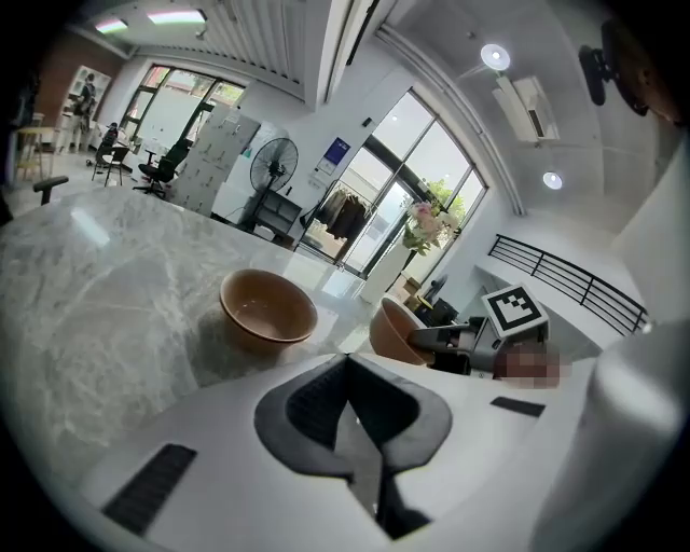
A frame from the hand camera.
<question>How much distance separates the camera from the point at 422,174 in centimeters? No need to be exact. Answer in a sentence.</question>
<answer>I'd estimate 320 cm.</answer>
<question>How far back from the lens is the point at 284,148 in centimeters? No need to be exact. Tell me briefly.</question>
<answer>Close to 200 cm.</answer>
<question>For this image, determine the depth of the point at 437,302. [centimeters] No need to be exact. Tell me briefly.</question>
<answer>Approximately 405 cm.</answer>
